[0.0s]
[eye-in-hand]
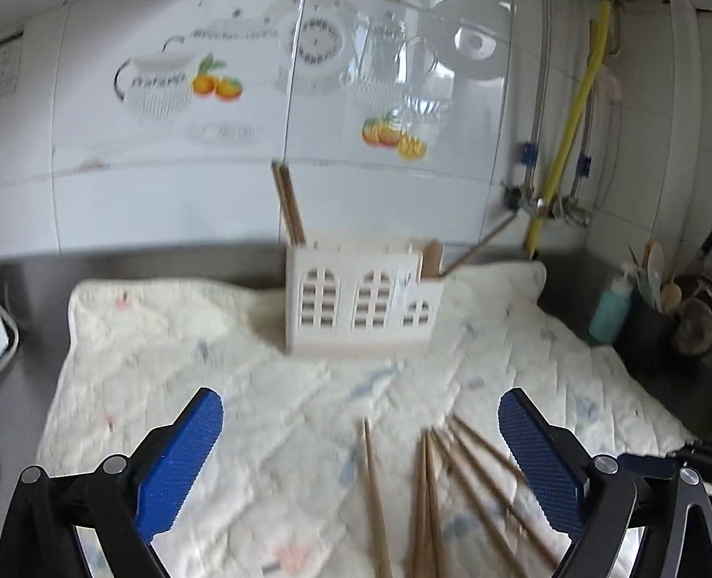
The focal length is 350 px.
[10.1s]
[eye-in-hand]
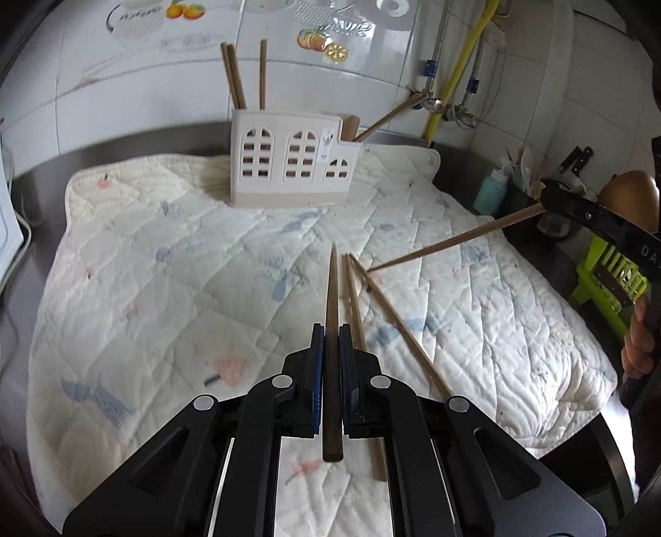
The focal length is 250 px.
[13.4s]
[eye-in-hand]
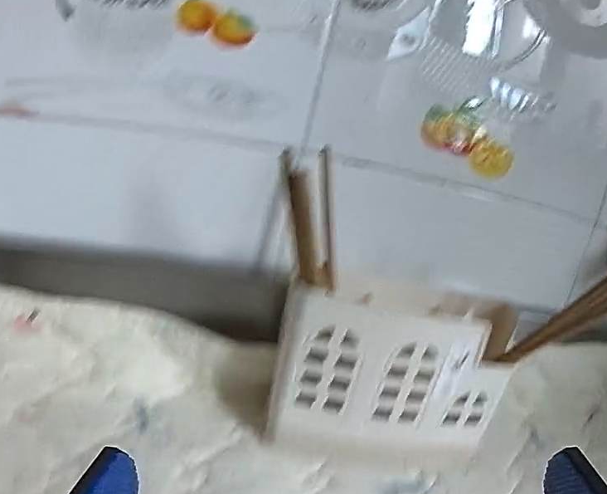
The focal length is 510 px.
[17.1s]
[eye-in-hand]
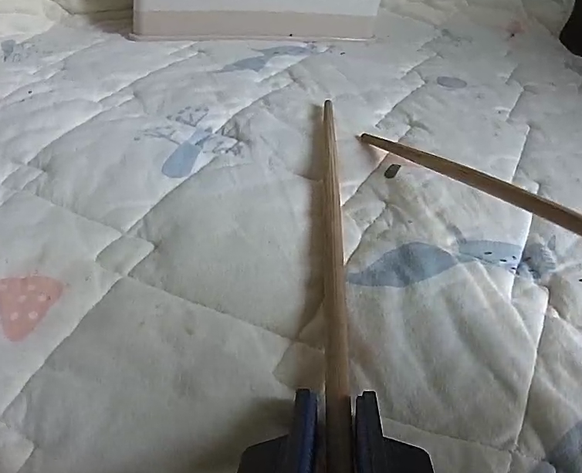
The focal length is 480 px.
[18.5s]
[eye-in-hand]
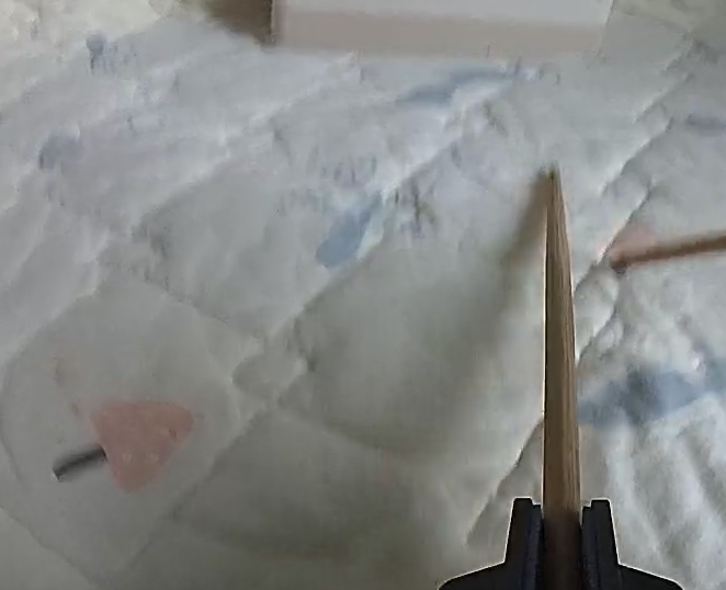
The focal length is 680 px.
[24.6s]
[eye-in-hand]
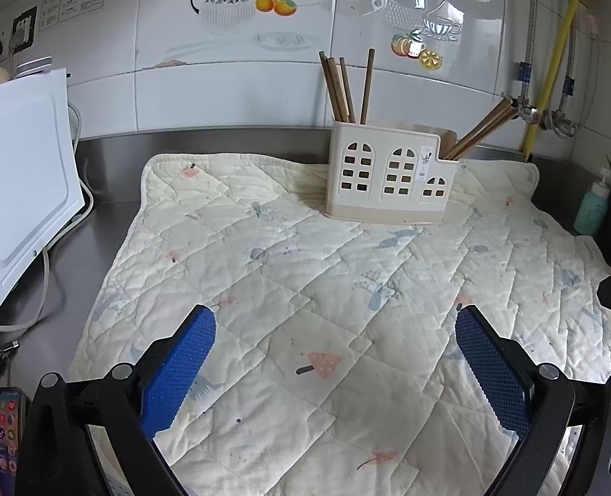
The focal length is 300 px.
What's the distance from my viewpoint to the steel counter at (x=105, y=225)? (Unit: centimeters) 41.9 centimeters.
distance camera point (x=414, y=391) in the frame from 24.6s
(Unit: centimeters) 20.9 centimeters.
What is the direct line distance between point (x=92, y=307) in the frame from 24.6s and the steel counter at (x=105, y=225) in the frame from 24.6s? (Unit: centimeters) 21.7 centimeters.
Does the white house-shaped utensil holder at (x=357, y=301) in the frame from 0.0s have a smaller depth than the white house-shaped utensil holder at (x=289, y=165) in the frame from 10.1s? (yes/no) No.
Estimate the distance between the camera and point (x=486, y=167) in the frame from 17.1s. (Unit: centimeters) 22.9 centimeters.
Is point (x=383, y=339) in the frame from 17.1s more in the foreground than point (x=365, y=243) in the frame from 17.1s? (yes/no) Yes.
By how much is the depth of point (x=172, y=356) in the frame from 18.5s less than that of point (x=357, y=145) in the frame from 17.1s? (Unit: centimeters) 4.3 centimeters.
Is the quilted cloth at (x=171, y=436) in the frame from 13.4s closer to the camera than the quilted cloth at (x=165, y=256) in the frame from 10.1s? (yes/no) No.
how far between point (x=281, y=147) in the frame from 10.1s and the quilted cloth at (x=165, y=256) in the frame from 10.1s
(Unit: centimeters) 20.1 centimeters.
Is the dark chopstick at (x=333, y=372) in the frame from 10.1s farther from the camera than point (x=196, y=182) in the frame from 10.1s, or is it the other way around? Point (x=196, y=182) in the frame from 10.1s.
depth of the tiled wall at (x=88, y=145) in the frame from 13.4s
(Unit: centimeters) 40.4 centimeters.
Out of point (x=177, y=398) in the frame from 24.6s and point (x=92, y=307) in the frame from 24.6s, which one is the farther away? Point (x=92, y=307) in the frame from 24.6s.
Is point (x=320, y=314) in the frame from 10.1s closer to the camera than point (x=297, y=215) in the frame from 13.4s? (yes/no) Yes.
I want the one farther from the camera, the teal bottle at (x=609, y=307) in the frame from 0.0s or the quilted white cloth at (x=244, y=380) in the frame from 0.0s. The teal bottle.
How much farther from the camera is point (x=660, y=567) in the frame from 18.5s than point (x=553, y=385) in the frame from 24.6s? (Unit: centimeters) 8.1 centimeters.
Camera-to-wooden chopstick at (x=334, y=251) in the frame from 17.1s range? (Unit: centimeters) 16.3 centimeters.
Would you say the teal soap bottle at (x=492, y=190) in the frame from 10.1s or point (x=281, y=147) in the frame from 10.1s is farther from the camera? The teal soap bottle at (x=492, y=190) in the frame from 10.1s.
